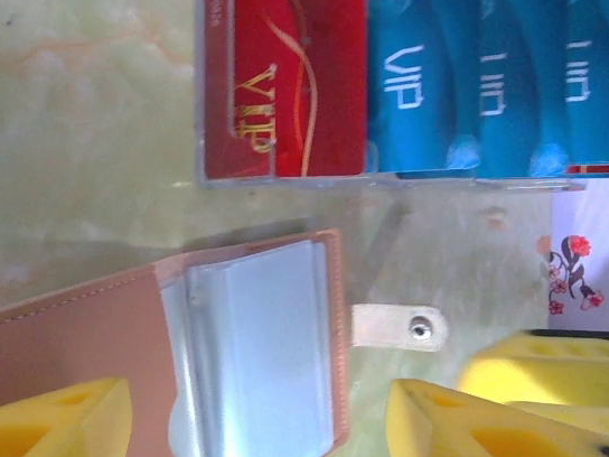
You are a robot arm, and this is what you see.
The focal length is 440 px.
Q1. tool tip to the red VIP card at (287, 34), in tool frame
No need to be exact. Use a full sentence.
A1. Relative to the jaws and in their own frame, the red VIP card at (287, 34) is 0 in to the right, 2 in up and 3 in forward.

